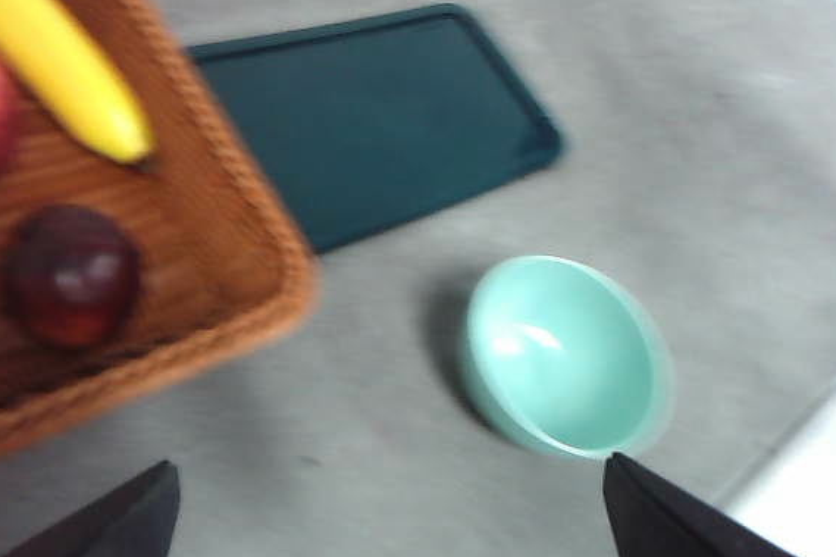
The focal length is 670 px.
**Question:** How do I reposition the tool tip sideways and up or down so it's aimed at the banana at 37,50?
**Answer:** Left: 18.1 cm; up: 7.8 cm.

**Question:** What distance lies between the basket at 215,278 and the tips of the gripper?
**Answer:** 26.5 cm.

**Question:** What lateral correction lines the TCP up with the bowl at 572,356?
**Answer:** Right: 11.5 cm.

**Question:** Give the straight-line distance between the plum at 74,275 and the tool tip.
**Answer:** 21.9 cm.

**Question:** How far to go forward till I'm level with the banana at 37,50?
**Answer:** 25.8 cm.

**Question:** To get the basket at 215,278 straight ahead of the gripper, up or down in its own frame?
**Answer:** Down.

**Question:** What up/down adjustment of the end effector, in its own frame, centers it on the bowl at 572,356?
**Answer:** Down: 10.7 cm.

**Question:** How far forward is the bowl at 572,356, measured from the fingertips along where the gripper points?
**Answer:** 29.4 cm.

